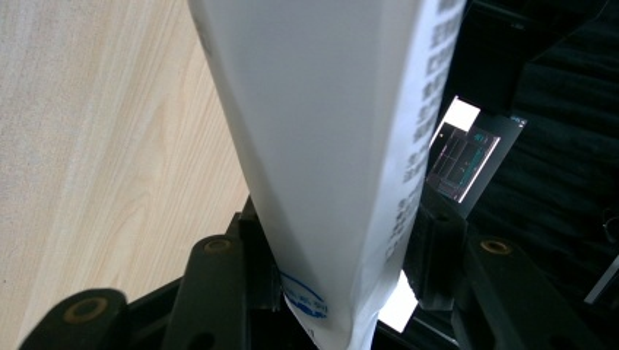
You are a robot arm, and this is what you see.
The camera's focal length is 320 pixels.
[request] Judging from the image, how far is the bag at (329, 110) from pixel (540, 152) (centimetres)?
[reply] 265.6 centimetres
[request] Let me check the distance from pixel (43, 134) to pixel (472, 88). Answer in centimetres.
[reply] 178.0 centimetres
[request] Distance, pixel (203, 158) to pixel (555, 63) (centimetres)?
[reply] 259.1 centimetres
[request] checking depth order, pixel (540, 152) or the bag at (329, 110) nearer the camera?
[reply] the bag at (329, 110)
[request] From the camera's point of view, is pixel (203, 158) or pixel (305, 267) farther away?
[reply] pixel (203, 158)
